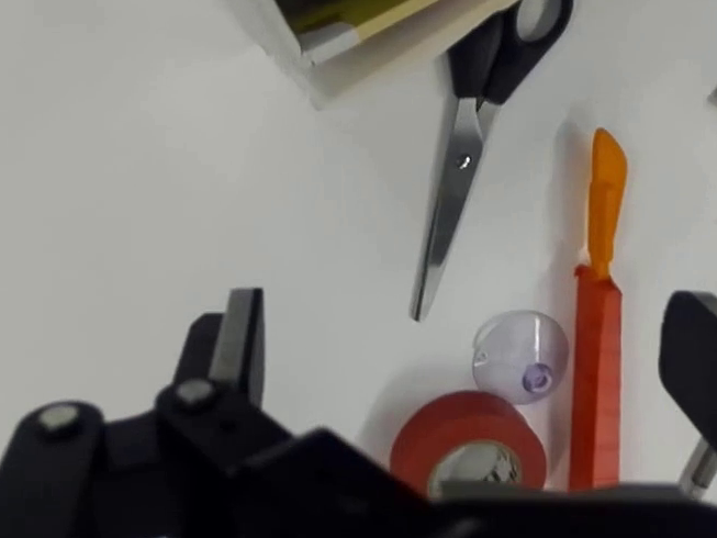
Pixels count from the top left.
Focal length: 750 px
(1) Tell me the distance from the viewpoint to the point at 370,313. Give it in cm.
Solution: 31.3 centimetres
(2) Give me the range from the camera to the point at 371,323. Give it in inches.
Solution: 12.4 inches
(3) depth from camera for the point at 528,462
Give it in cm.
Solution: 33.5 centimetres
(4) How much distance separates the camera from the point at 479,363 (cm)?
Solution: 33.4 centimetres
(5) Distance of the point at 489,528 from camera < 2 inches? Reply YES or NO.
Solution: NO
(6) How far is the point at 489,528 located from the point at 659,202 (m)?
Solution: 0.276 metres
